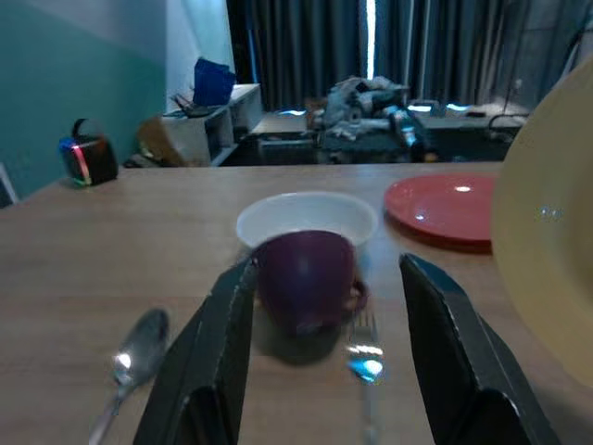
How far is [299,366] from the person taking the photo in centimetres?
31.3

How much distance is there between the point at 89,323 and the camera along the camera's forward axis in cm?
37.4

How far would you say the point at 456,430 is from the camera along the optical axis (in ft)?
0.240

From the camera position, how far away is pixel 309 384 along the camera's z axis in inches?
11.72

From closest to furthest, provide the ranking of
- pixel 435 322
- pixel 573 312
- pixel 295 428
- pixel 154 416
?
pixel 154 416 → pixel 435 322 → pixel 573 312 → pixel 295 428

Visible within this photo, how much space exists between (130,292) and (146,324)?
0.285 ft

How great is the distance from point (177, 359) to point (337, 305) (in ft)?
0.826

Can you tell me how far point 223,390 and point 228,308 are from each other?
1.8 cm

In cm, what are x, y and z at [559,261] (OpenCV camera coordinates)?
(15.8, 2.5, 23.4)

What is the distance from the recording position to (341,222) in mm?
484

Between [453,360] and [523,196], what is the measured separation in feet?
0.682

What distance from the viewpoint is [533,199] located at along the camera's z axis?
24.3 cm

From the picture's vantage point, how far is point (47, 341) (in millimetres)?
354

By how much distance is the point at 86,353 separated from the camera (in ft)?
1.106

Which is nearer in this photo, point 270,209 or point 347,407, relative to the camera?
point 347,407

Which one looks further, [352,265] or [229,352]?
[352,265]

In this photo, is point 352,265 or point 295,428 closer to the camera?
point 295,428

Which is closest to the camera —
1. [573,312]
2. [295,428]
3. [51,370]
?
[573,312]

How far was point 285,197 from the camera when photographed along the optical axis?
51.1 cm

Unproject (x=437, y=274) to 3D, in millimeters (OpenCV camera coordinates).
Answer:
(33, 13, 93)

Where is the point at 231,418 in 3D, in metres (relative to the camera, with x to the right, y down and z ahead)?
(-0.013, 0.038, 0.073)

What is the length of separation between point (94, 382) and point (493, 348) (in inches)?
12.95

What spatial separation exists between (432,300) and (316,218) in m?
0.415
